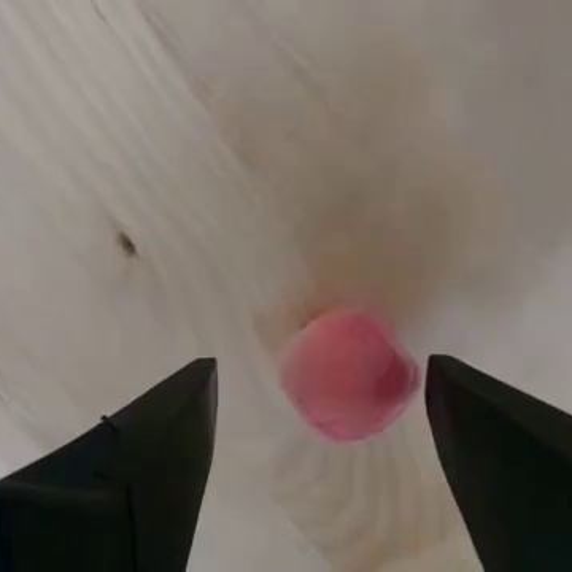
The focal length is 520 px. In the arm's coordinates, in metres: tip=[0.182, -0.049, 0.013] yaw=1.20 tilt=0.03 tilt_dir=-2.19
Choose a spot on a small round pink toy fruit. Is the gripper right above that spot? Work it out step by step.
Small round pink toy fruit: at (351, 382)
Where the gripper would land: (317, 353)
Error right in the image: about 0.008 m
Error up in the image: about -0.004 m
Image right, in the arm's axes = (cos(yaw), sin(yaw)) = (cos(1.20), sin(1.20)) = (0.362, 0.932)
Image up, in the arm's axes = (-sin(yaw), cos(yaw)) = (-0.932, 0.362)
Move = error right * image right + error up * image up = 0.008 * (0.362, 0.932) + (-0.004) * (-0.932, 0.362) = (0.007, 0.006) m
Goal = tip + move = (0.182, -0.049) + (0.007, 0.006) = (0.189, -0.043) m
Distance to move = sqrt(0.007^2 + 0.006^2) = 0.009 m
Lined up (within 0.02 m)? 0.009 < 0.02, so yes
